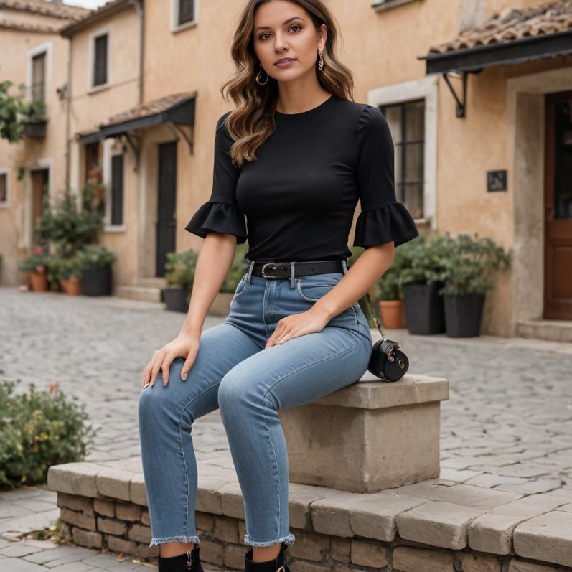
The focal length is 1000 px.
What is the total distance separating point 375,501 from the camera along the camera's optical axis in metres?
3.13

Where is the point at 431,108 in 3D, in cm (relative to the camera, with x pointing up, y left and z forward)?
(211, -174, 1197)

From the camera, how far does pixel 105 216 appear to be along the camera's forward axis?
1928cm

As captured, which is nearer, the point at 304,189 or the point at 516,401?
the point at 304,189

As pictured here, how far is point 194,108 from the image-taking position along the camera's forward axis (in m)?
16.7

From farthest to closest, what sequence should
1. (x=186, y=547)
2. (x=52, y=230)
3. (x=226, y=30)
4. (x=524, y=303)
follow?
(x=52, y=230)
(x=226, y=30)
(x=524, y=303)
(x=186, y=547)

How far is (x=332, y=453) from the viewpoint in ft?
11.0

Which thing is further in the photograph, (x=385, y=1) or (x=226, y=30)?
(x=226, y=30)

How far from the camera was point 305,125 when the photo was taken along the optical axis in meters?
3.17

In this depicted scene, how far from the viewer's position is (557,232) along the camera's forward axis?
11.1 metres

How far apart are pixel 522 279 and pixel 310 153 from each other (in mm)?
8315

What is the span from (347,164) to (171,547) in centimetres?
126

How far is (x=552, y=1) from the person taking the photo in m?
10.6

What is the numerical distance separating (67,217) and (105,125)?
2.27 m

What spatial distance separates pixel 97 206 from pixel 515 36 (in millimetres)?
11309

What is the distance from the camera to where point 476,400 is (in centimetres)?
677

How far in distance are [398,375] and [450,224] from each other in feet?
28.6

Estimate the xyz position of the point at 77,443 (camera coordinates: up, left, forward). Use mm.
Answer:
(-788, 1044, 4964)

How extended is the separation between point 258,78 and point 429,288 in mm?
8100

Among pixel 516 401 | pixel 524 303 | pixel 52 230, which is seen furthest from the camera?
pixel 52 230

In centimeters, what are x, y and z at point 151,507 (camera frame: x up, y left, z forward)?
(-63, 38, 281)

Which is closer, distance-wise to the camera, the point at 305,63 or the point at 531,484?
the point at 305,63

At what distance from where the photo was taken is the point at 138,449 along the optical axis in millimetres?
5307
